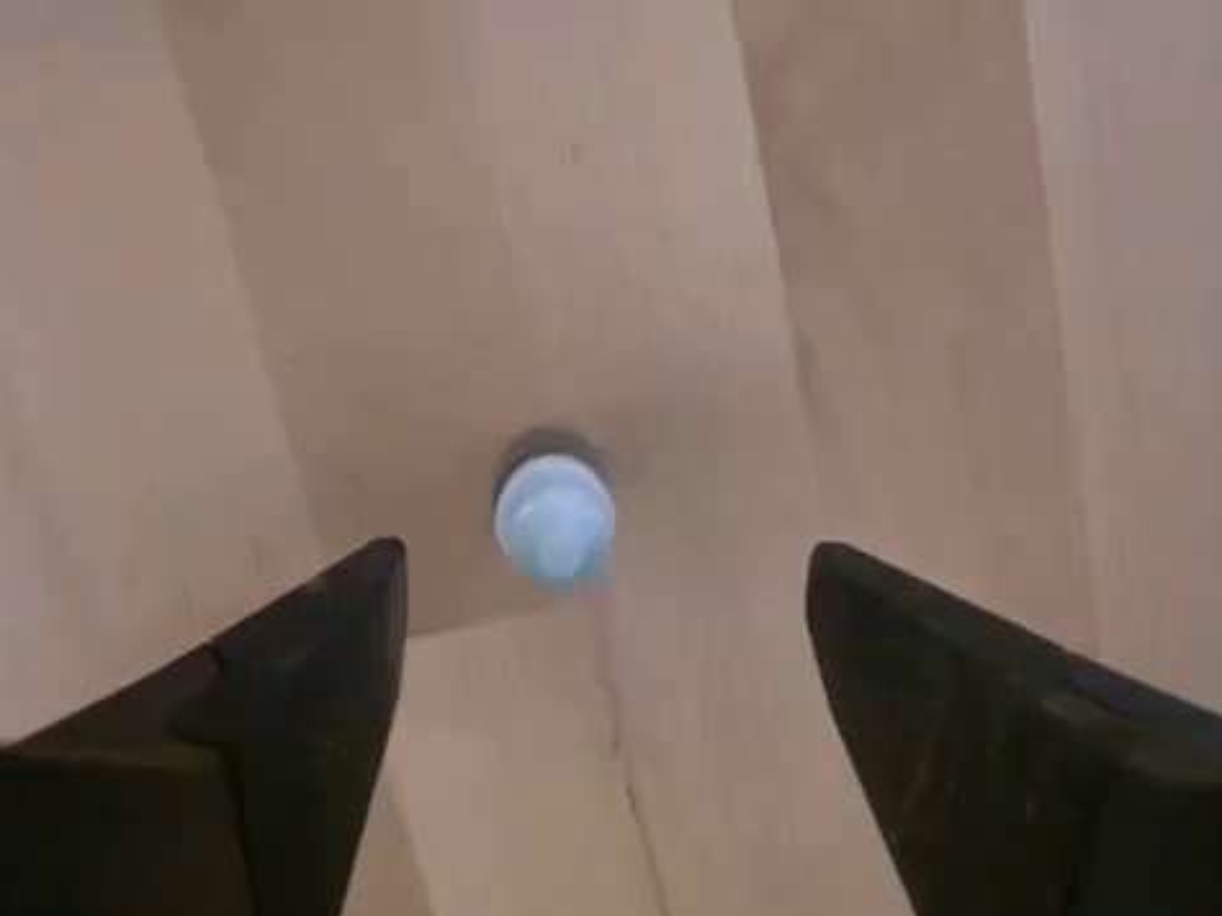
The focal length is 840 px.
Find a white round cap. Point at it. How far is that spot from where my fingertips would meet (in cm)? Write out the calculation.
Where the fingertips would meet: pixel (611, 603), depth ≈ 10.9 cm
White round cap: pixel (551, 518), depth ≈ 11.9 cm
Forward = object depth − fingertip depth = 11.9 − 10.9 = 1.0 cm
Right of the fingertips ≈ -0.8 cm
Down from the fingertips ≈ -1.0 cm
Straight-line distance = √(forward² + right² + down²) = √(1.0² + (-0.8)² + (-1.0)²) = 1.6 cm
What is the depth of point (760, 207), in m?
0.144
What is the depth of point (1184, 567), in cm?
15.5
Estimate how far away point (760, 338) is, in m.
0.148
